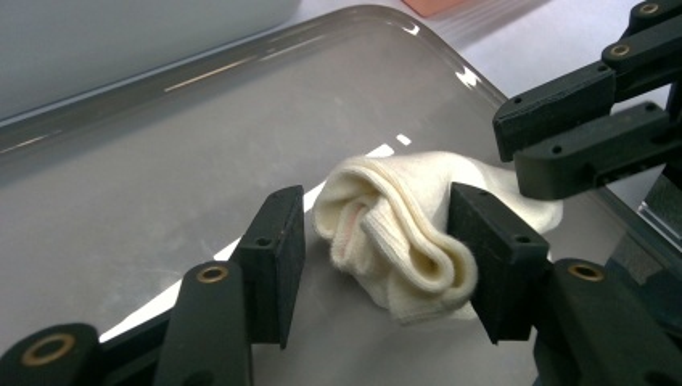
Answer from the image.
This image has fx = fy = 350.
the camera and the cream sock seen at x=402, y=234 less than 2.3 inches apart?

no

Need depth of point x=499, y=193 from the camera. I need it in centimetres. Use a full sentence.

The distance from the camera to point x=499, y=193 is 10.3 centimetres.

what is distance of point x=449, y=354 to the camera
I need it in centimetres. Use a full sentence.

The distance between the lens and point x=449, y=354 is 11.3 centimetres.

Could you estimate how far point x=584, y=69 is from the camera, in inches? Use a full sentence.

From the lens, point x=584, y=69 is about 4.7 inches away.

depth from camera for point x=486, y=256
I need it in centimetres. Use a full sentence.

Measured from the camera, point x=486, y=256 is 7.4 centimetres away.

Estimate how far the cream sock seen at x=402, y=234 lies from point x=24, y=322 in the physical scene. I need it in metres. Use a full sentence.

The actual distance between point x=24, y=322 and the cream sock seen at x=402, y=234 is close to 0.103 metres.

